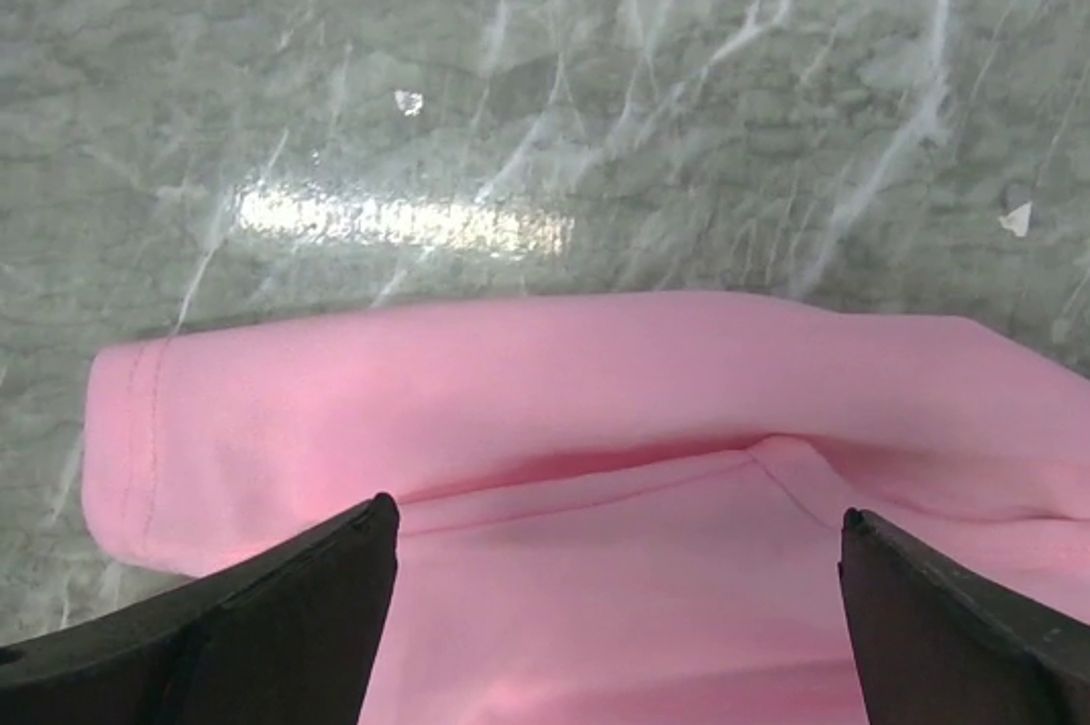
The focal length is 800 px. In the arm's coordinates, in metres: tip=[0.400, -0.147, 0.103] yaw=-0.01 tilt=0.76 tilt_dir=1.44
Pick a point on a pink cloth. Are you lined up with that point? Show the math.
Pink cloth: at (614, 717)
Spot straight below the gripper: (599, 457)
Gap right in the picture ~ 0.004 m
Gap up in the picture ~ -0.077 m
Picture right, in the arm's axes = (cos(yaw), sin(yaw)) = (cos(-0.01), sin(-0.01)) = (1.000, -0.010)
Picture up, in the arm's axes = (-sin(yaw), cos(yaw)) = (0.010, 1.000)
Move = gap right * picture right + gap up * picture up = 0.004 * (1.000, -0.010) + (-0.077) * (0.010, 1.000) = (0.003, -0.077) m
Target = tip + move = (0.400, -0.147) + (0.003, -0.077) = (0.403, -0.224) m
Length of the move = sqrt(0.003**2 + (-0.077)**2) = 0.077 m
Lined up (within 0.02 m)? 0.077 >= 0.02, so no
